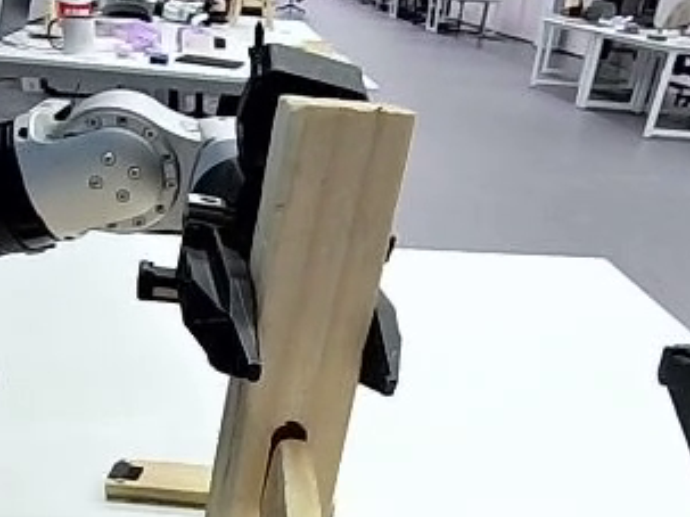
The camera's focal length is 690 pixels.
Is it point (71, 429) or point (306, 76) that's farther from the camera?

Between point (71, 429) and point (306, 76), the greater distance from the camera belongs to point (71, 429).

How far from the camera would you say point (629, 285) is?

Point (629, 285) is at a depth of 80.1 cm.

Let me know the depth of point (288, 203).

The distance between the camera and point (288, 203) comes out to 18.2 cm.

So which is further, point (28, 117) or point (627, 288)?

From the camera's viewpoint, the farther of point (28, 117) and point (627, 288) is point (627, 288).

